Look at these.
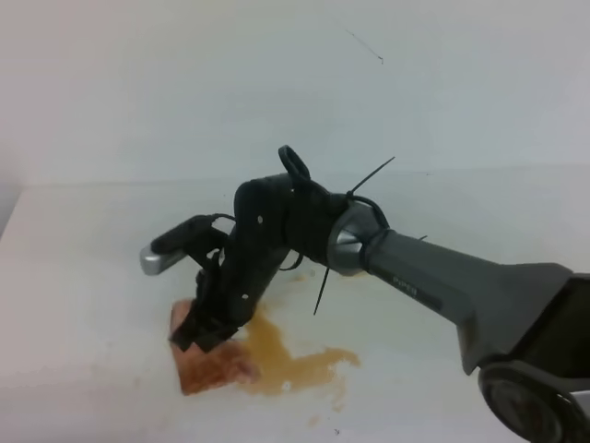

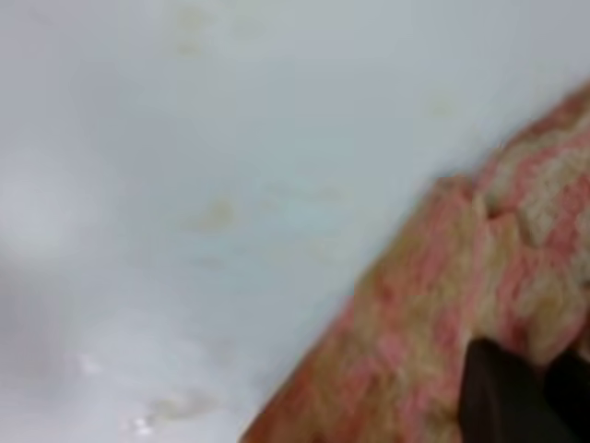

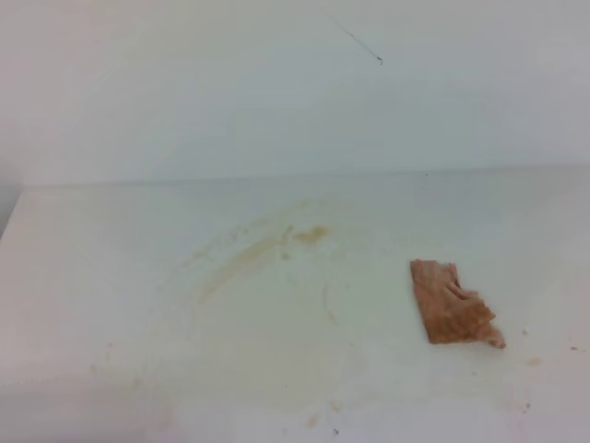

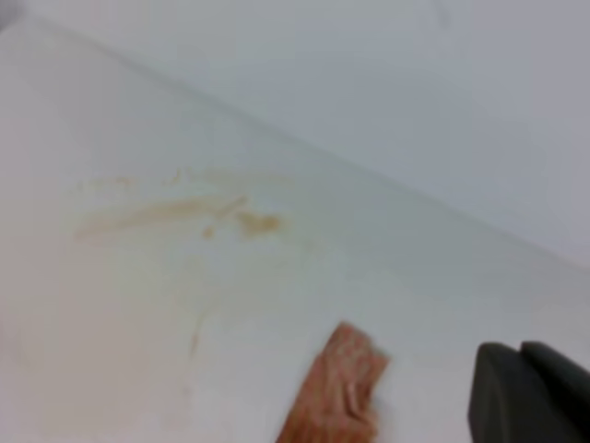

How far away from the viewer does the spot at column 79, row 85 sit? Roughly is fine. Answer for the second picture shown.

16cm

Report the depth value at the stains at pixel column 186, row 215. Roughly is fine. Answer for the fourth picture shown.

57cm

